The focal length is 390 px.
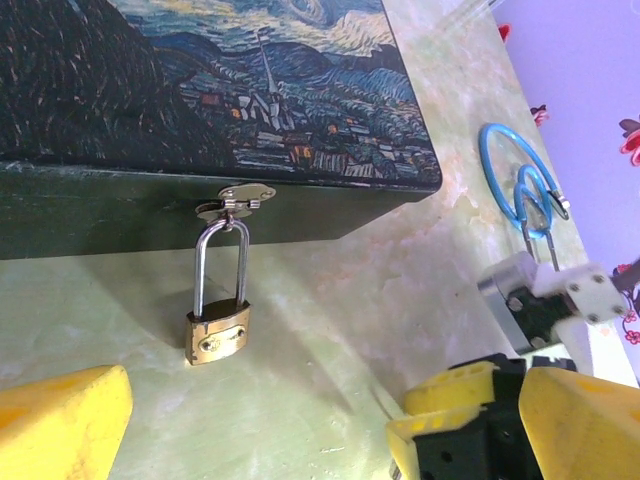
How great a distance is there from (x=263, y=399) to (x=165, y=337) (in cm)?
6.0

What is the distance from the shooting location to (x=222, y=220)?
0.160m

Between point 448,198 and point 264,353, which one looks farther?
point 448,198

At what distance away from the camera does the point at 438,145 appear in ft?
1.319

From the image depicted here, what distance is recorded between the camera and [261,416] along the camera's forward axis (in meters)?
0.201

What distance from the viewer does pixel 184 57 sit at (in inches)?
5.51

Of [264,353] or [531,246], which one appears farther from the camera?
[531,246]

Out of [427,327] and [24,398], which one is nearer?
[24,398]

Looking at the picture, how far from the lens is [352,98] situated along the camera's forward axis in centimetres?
19.2

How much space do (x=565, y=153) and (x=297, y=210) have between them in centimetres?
62.7

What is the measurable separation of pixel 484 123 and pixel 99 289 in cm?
47.3

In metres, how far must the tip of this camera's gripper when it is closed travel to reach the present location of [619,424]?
0.057

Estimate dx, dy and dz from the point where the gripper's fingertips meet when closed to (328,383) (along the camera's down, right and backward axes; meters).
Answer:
(0.055, 0.004, -0.136)

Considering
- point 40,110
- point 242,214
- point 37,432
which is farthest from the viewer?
point 242,214

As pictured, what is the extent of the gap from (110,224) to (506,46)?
0.782 metres

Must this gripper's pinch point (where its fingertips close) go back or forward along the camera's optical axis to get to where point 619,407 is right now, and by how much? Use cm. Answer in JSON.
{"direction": "back", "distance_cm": 2.5}

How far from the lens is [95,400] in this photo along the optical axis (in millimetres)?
80

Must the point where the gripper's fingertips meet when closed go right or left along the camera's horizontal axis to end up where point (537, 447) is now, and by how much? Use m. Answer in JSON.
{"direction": "right", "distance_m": 0.048}

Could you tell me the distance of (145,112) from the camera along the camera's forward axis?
0.124 m

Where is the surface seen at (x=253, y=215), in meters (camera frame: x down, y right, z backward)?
(-0.011, -0.030, -0.178)

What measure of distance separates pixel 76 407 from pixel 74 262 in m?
0.120

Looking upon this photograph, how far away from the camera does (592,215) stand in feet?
2.002

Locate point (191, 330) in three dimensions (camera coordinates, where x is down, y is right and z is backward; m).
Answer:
(0.040, -0.057, -0.173)

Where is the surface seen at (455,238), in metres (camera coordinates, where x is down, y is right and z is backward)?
(-0.001, 0.126, -0.365)

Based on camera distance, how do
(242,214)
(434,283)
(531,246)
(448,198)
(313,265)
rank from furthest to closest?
(531,246) → (448,198) → (434,283) → (313,265) → (242,214)

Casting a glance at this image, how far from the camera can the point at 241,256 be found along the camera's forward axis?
0.175 metres

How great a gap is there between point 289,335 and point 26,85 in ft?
0.548
